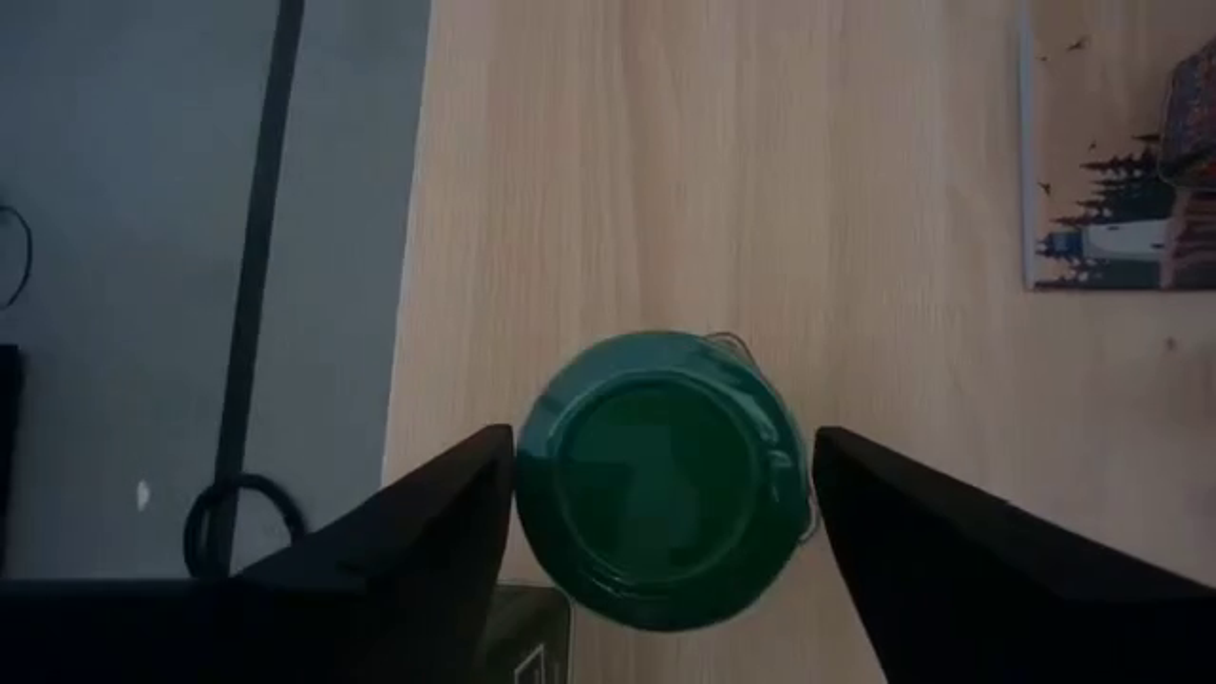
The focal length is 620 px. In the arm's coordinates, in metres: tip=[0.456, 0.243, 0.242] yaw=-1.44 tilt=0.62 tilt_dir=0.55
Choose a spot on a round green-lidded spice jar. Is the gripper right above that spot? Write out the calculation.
Round green-lidded spice jar: pixel (658, 481)
Where the gripper would land: (669, 454)
Offset right in the picture ≈ 0.000 m
Offset up in the picture ≈ -0.005 m
Picture right, in the arm's axes = (cos(yaw), sin(yaw)) = (cos(-1.44), sin(-1.44)) = (0.130, -0.991)
Picture up, in the arm's axes = (-sin(yaw), cos(yaw)) = (0.991, 0.130)
Move = offset right * picture right + offset up * picture up = 0.000 * (0.130, -0.991) + (-0.005) * (0.991, 0.130) = (-0.005, -0.001) m
Target = tip + move = (0.456, 0.243) + (-0.005, -0.001) = (0.451, 0.242) m
Length of the move = sqrt((-0.005)^2 + (-0.001)^2) = 0.005 m
Lined up (within 0.02 m)? 0.005 < 0.02, so yes
